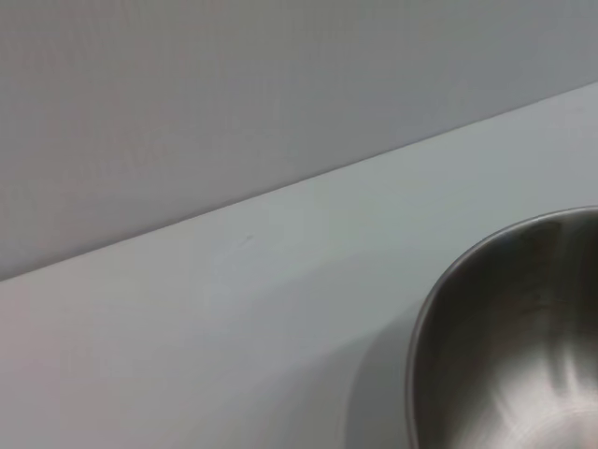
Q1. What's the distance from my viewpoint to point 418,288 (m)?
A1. ~0.356 m

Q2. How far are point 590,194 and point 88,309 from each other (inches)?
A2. ~13.9 in

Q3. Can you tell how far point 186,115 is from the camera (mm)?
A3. ~363 mm

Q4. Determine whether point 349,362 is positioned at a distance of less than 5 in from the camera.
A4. no

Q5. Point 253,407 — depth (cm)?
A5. ~31.0 cm

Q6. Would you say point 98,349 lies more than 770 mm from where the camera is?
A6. no

